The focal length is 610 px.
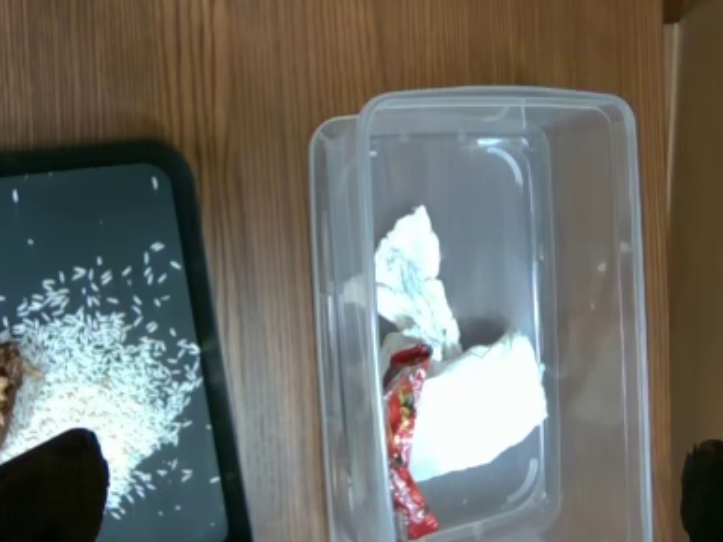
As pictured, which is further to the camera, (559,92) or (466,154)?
(466,154)

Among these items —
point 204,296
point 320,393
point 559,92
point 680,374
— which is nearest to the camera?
point 559,92

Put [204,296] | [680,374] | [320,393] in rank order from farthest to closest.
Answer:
[680,374], [320,393], [204,296]

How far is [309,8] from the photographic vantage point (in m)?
0.402

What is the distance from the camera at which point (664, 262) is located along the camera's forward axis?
20.85 inches

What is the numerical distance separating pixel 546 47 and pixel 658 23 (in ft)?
0.423

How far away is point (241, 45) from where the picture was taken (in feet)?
1.272

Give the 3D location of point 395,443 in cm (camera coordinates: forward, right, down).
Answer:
(37.9, 2.1, 10.7)

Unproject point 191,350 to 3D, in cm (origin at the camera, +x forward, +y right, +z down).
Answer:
(38.7, -10.5, 4.9)

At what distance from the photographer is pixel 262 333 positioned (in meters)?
0.404

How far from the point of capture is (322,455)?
42.3cm

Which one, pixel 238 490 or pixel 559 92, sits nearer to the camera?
pixel 559 92

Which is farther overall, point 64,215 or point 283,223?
point 283,223

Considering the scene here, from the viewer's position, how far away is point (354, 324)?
15.43 inches

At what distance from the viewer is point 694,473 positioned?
0.300 feet

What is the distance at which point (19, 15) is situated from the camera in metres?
0.346

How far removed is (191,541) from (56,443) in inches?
13.55

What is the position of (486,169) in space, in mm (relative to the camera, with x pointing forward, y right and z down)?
(451, 95, -77)

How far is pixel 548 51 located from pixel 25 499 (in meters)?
0.480

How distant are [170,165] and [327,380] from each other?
173mm

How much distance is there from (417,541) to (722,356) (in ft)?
1.000

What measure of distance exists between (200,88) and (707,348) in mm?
470

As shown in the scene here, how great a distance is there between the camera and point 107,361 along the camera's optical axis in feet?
1.215
